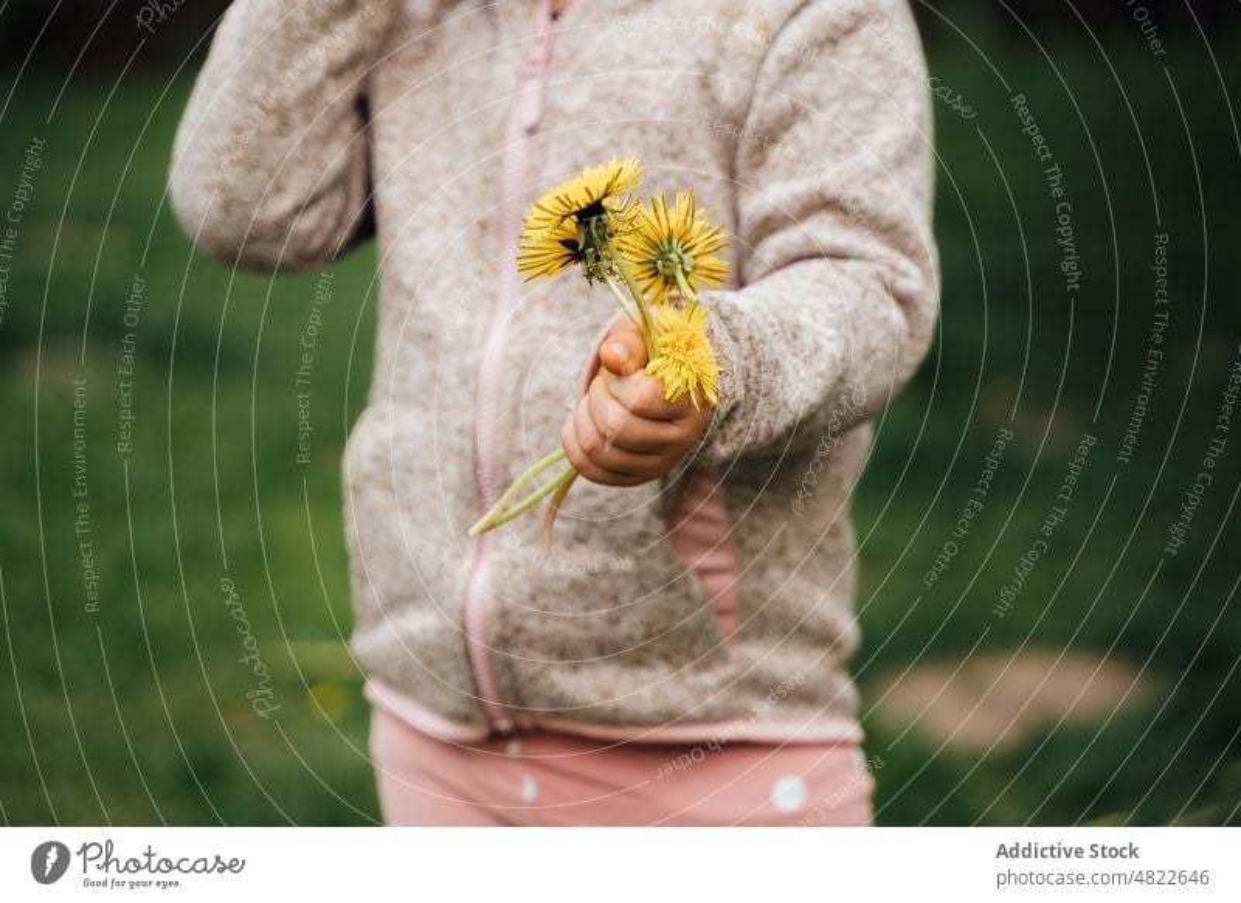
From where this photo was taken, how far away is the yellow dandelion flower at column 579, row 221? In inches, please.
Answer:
Approx. 31.2 in
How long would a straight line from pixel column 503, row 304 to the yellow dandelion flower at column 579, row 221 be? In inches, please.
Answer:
Approx. 7.4 in
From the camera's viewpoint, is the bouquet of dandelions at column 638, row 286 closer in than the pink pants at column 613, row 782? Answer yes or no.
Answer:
Yes
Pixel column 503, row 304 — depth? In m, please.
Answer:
Approx. 0.978 m
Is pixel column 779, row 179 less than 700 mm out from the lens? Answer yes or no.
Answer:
No
